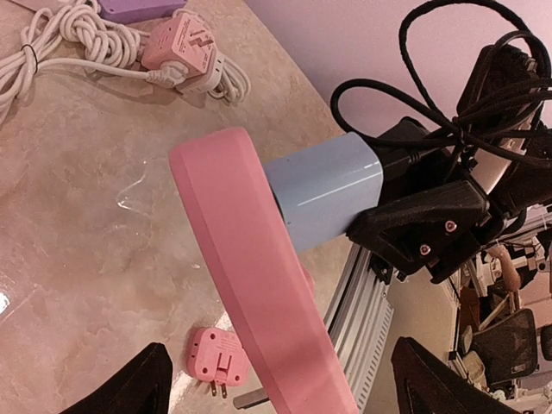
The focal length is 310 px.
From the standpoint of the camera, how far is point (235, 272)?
0.324 feet

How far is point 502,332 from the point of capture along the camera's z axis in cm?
134.3

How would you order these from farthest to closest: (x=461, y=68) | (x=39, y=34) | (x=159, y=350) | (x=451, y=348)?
(x=451, y=348), (x=461, y=68), (x=39, y=34), (x=159, y=350)

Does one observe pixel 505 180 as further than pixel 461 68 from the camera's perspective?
No

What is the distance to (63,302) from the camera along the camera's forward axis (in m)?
0.207

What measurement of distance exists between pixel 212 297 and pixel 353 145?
0.252 metres

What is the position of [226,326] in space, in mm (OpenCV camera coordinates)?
(-55, 129, 313)

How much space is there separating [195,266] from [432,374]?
277 mm

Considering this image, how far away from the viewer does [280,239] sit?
0.102m

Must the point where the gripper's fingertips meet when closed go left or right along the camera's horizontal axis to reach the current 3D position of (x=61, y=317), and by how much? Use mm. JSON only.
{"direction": "left", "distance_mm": 183}

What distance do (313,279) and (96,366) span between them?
31.2 cm

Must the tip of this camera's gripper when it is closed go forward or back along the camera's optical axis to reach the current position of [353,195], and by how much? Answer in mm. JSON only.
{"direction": "forward", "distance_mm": 19}

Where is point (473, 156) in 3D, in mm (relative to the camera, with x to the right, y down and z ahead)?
(118, -31, 155)

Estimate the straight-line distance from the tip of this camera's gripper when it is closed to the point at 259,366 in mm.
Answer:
13

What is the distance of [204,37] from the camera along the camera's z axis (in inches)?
12.45

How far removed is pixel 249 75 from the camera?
492 mm

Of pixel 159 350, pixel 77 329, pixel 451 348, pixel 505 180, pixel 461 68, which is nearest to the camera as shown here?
pixel 159 350

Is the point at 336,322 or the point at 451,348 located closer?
the point at 336,322

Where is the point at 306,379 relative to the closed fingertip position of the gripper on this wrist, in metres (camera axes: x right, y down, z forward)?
(0.010, 0.013, 0.006)

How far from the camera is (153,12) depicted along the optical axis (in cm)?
35.2

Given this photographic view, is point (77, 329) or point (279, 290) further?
point (77, 329)

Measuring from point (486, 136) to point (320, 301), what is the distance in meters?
0.355

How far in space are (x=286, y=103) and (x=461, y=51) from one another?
15.59 inches

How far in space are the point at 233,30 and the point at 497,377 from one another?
2174 mm

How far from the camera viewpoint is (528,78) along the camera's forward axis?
10.1 cm

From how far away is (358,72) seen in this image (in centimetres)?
63.5

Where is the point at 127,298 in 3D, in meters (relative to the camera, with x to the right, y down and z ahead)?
(-0.138, 0.084, 0.250)
